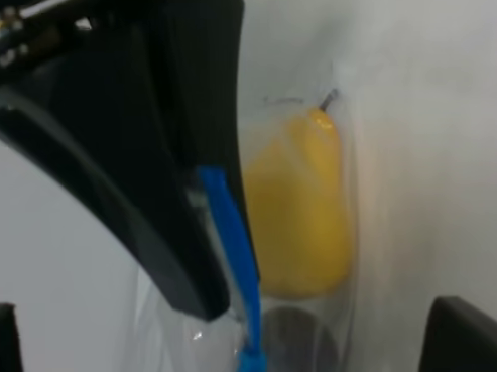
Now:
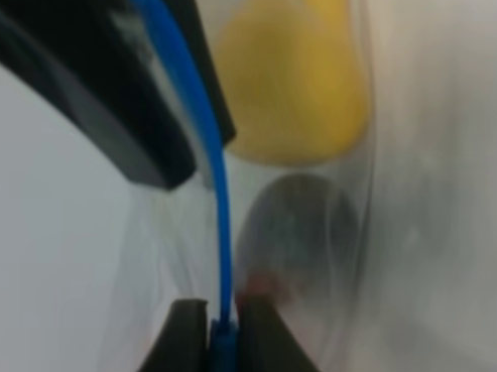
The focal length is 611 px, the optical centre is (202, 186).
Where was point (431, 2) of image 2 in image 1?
[403, 167]
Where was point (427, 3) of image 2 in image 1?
[400, 167]
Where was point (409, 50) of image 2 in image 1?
[384, 203]
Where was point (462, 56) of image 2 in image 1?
[426, 214]
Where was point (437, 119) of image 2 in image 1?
[405, 263]
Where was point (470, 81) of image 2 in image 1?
[432, 235]
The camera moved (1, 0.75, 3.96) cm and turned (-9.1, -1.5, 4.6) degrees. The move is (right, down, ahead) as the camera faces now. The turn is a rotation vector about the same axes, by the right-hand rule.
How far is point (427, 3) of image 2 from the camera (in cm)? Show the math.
Match in image 1: (400, 167)
Lens distortion: small
Without the rotation = (400, 167) rotated by (9.1, 1.5, -4.6) degrees = (416, 51)
Shift in y = 51 − 3 = 48 px
Pixels from centre = 51 − 186 = -135 px
Depth = (focal length × move down − pixels from centre × move ahead) / shift = (611 × 0.75 − (-135) × 3.96) / 48 = (458.25 − (-534.6)) / 48 = 992.85 / 48 = 20.7 cm
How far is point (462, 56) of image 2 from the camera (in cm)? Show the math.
Match in image 1: (426, 214)
Lens distortion: small
Without the rotation = (426, 214) rotated by (9.1, 1.5, -4.6) degrees = (444, 97)
Shift in y = 97 − 56 = 41 px
Pixels from centre = 97 − 186 = -89 px
Depth = (focal length × move down − pixels from centre × move ahead) / shift = (611 × 0.75 − (-89) × 3.96) / 41 = (458.25 − (-352.44)) / 41 = 810.69 / 41 = 19.8 cm
